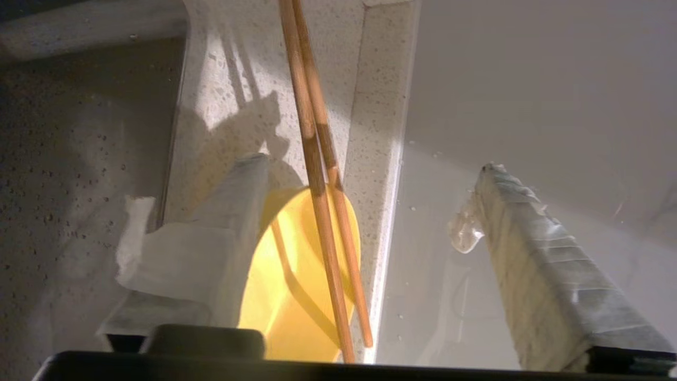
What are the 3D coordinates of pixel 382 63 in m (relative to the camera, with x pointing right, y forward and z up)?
(0.037, 0.300, 0.113)

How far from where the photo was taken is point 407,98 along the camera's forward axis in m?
0.299

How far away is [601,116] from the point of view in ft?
0.765

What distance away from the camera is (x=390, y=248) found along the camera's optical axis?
30.4 centimetres

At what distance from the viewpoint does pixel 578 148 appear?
0.239 m

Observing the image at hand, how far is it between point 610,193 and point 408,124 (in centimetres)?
15.5

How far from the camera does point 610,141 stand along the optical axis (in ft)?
0.757

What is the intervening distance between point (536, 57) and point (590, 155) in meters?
0.082

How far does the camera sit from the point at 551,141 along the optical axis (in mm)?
247

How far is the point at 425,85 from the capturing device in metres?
0.293

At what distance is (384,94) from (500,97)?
0.093 m

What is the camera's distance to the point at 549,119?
24.8cm

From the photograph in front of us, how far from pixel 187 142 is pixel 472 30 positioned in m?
0.239

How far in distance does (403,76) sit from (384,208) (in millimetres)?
116

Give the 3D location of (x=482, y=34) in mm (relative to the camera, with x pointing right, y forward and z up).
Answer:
(114, 272, 126)

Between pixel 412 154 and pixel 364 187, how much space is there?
0.051 metres

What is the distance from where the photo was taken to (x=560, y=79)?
24.5 centimetres

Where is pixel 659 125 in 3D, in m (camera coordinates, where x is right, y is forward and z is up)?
(0.207, 0.219, 0.043)
